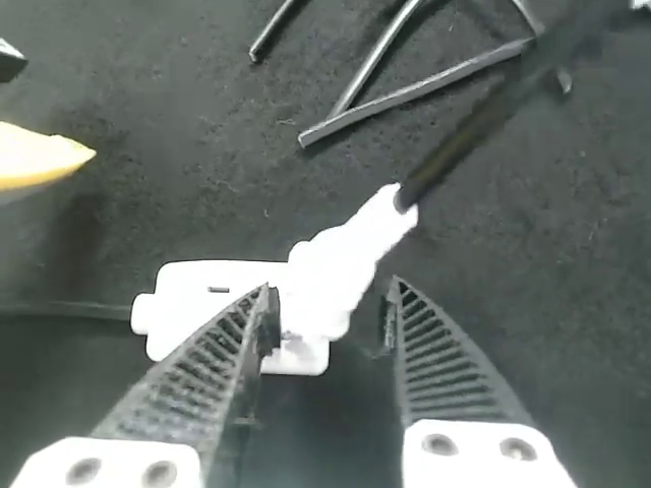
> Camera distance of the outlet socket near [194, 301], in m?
0.136 m
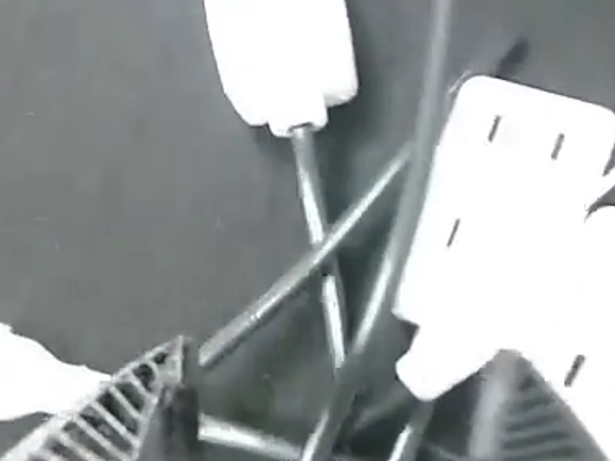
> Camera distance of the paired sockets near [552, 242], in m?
0.142 m
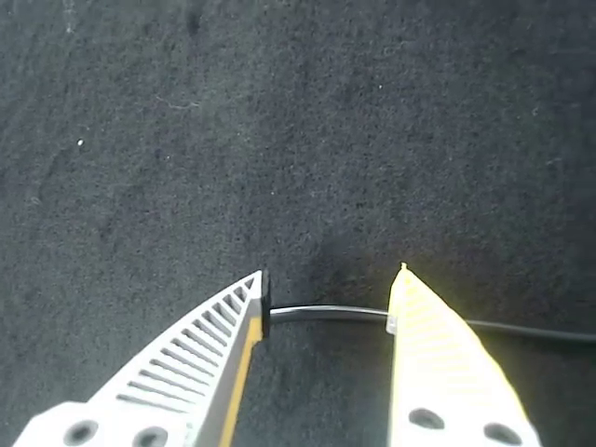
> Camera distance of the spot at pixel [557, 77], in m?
0.125 m
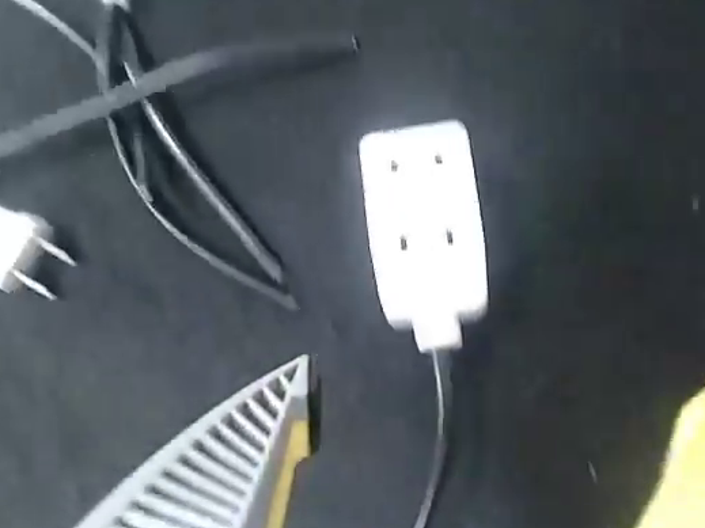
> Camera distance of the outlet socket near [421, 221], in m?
0.159 m
